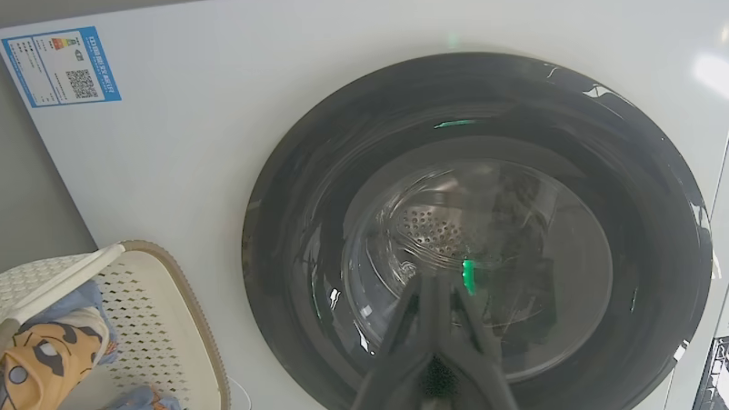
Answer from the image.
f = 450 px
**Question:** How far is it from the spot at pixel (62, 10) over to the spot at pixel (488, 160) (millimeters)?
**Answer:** 518 millimeters

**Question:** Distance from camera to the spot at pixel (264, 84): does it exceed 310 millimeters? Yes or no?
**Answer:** yes

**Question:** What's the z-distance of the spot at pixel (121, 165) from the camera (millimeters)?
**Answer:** 519 millimeters

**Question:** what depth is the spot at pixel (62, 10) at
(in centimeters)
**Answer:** 58.2 centimeters

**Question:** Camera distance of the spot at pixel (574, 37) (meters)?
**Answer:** 0.361 meters

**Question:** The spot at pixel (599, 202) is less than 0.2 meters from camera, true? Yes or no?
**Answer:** no

